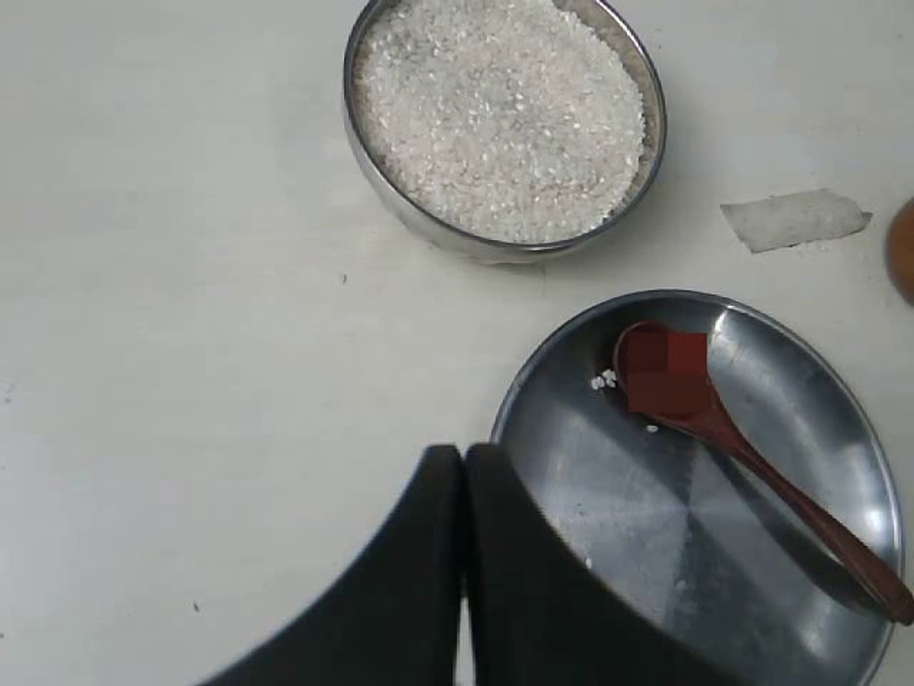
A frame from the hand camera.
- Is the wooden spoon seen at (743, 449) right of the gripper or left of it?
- right
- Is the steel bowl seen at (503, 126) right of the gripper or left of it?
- right
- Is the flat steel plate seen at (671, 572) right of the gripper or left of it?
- right
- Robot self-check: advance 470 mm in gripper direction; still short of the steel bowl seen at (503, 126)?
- nope
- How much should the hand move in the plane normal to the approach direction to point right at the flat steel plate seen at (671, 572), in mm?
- right by 95 mm, down by 147 mm
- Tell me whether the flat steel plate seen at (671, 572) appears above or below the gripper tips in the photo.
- below
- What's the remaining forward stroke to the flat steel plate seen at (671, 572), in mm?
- 153 mm
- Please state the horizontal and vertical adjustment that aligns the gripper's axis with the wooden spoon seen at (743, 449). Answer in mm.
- right by 129 mm, down by 99 mm
